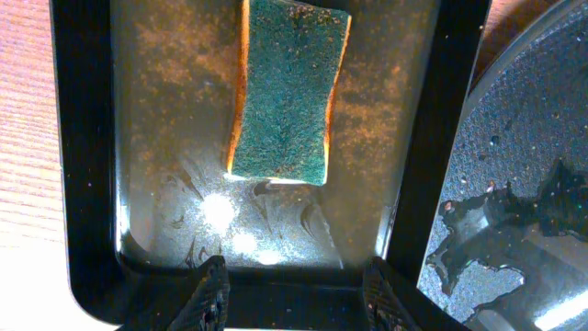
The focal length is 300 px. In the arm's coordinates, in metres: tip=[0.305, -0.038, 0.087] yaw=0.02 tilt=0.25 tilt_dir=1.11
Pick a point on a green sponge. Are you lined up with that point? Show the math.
Green sponge: pixel (288, 92)
Spot straight below the gripper: (277, 184)
Offset right in the picture ≈ 0.005 m
Offset up in the picture ≈ 0.056 m
Picture right, in the arm's axes = (cos(yaw), sin(yaw)) = (cos(0.02), sin(0.02)) = (1.000, 0.020)
Picture up, in the arm's axes = (-sin(yaw), cos(yaw)) = (-0.020, 1.000)
Move = offset right * picture right + offset up * picture up = 0.005 * (1.000, 0.020) + 0.056 * (-0.020, 1.000) = (0.004, 0.056) m
Goal = tip + move = (0.305, -0.038) + (0.004, 0.056) = (0.309, 0.018) m
Distance to move = sqrt(0.004^2 + 0.056^2) = 0.056 m
Lined up (within 0.02 m)? 0.056 >= 0.02, so no
